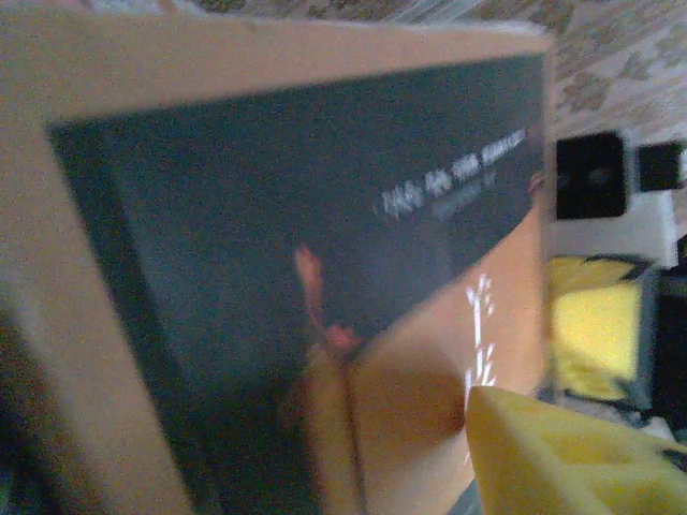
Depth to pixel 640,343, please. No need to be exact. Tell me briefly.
The distance between the lens and pixel 640,343 is 14 cm.

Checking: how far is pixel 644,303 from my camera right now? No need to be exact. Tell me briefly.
Pixel 644,303 appears at a camera distance of 15 cm.

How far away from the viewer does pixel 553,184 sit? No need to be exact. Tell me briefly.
The range from the camera to pixel 553,184 is 21 cm.

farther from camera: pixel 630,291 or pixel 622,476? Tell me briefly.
Of pixel 630,291 and pixel 622,476, the more distant from the viewpoint is pixel 630,291.

